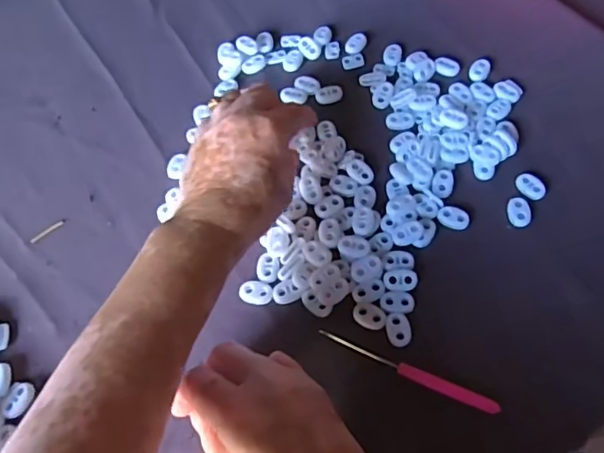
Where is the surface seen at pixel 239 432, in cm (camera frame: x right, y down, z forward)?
(-2.9, 9.9, 26.3)

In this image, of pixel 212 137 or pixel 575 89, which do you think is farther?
pixel 575 89

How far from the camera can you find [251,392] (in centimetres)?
27.9

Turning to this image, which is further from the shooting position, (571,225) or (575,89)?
(575,89)

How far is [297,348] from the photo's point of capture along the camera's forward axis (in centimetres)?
35.2

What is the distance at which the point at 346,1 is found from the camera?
0.508 m

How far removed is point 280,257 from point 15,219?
0.212 meters

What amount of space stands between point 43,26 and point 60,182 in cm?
19.9

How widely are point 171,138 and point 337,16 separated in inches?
7.52

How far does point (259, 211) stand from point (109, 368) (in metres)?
0.121

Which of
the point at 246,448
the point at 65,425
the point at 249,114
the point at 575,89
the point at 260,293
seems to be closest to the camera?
the point at 65,425

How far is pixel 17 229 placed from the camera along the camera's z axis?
0.424m

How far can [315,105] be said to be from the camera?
449 mm

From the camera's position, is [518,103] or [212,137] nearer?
[212,137]

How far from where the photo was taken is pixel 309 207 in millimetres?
401

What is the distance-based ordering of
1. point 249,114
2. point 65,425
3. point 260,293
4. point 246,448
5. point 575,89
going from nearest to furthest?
point 65,425
point 246,448
point 249,114
point 260,293
point 575,89

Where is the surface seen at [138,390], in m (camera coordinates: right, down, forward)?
(-0.069, 0.070, 0.236)

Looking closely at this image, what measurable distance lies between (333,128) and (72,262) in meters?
0.221

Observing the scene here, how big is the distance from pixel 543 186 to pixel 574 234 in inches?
1.60

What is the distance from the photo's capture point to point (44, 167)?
45.3 cm

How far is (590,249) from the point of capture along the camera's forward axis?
367 millimetres

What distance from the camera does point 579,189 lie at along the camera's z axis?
38.7 cm

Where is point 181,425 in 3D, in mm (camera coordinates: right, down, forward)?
(-71, 119, 330)
